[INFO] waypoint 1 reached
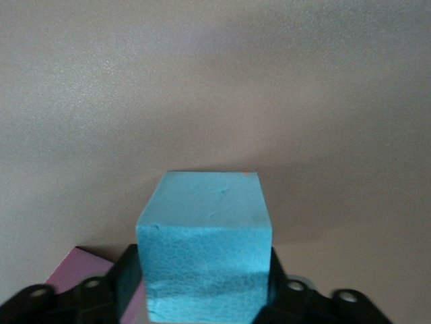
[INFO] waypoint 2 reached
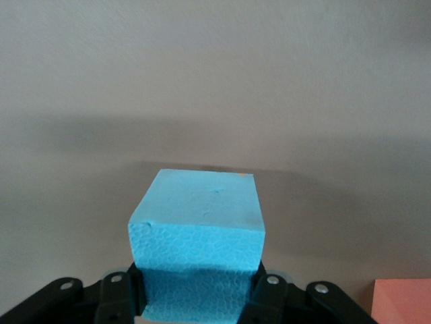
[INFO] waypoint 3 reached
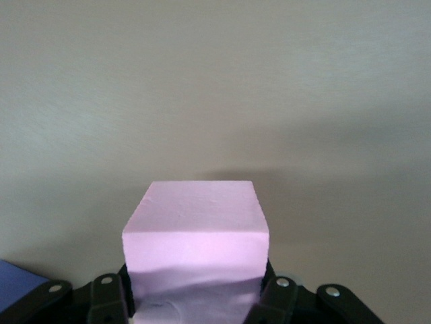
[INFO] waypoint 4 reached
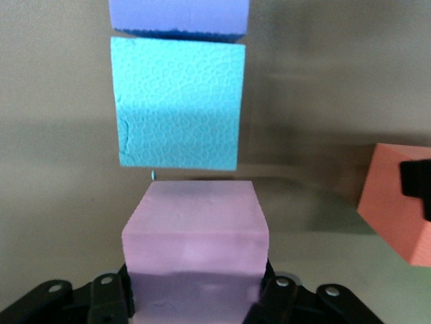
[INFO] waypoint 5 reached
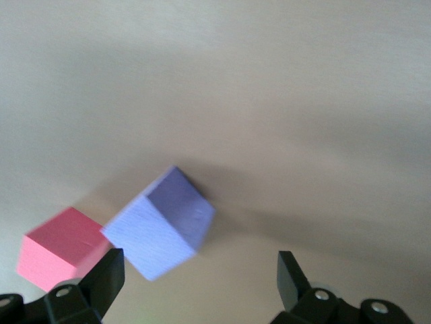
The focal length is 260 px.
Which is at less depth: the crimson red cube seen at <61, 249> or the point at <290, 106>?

The point at <290, 106>.

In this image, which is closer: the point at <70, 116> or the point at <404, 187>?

The point at <404, 187>.

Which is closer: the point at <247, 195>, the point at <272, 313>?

The point at <247, 195>.

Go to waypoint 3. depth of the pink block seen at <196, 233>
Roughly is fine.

0.11 metres.

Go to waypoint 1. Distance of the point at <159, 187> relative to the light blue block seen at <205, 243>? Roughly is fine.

0.05 metres.

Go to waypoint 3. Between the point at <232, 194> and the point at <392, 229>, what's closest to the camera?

The point at <232, 194>.

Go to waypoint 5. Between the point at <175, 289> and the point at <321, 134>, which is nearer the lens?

The point at <321, 134>.

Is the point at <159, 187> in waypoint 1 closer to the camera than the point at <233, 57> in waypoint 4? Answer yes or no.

No.

